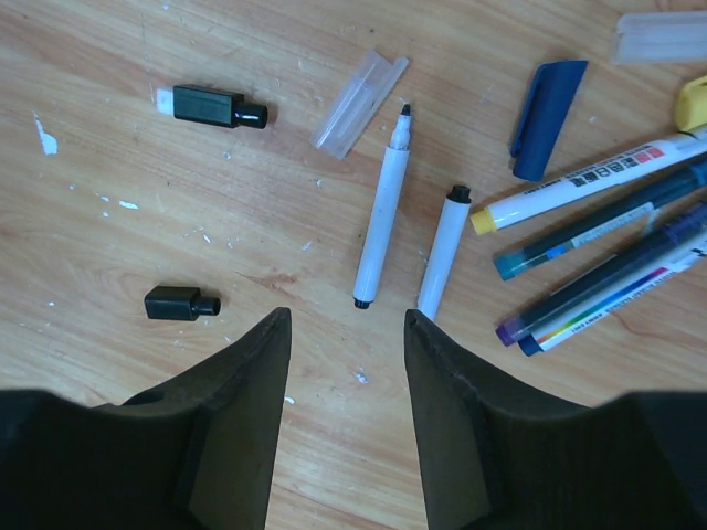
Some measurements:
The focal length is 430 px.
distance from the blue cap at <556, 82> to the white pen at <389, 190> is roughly 7 centimeters
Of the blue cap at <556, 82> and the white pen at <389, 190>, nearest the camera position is the blue cap.
